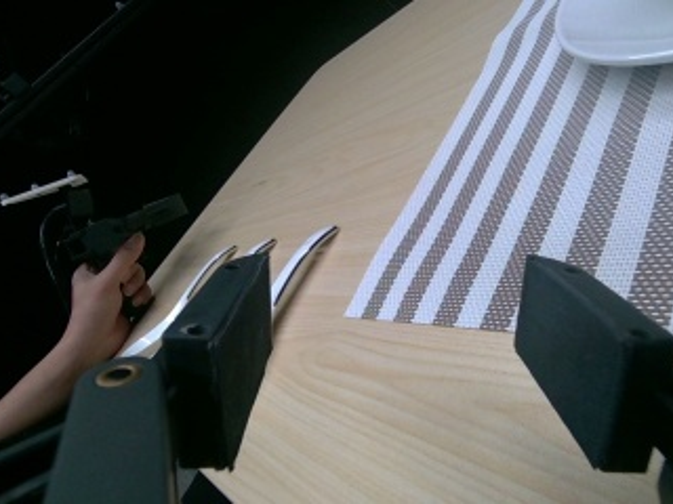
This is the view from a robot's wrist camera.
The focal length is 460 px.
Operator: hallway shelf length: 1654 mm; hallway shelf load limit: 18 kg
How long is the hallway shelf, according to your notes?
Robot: 1654 mm
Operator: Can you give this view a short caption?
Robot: Wooden table seen between two dark gripper jaws
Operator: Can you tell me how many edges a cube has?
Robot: 12 edges
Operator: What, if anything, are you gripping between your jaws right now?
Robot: Nothing; the jaws are open
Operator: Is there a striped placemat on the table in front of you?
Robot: Yes, a striped placemat is lying on the table.
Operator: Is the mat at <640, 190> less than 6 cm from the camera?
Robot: no
